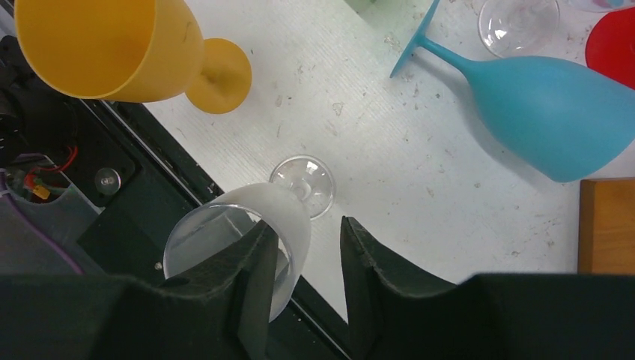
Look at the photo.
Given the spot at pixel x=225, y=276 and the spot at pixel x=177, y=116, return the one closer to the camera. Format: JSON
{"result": "spot at pixel x=225, y=276"}
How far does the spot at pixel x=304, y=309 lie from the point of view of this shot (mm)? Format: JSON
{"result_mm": 353}
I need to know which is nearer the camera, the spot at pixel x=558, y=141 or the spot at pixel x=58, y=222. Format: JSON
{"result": "spot at pixel x=558, y=141"}
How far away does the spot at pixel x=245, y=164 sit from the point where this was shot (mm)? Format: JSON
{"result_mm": 339}
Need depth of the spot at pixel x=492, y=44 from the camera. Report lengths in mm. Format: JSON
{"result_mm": 297}
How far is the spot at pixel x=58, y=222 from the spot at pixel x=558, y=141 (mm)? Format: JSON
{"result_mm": 503}
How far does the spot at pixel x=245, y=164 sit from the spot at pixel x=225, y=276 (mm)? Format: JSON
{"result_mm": 269}
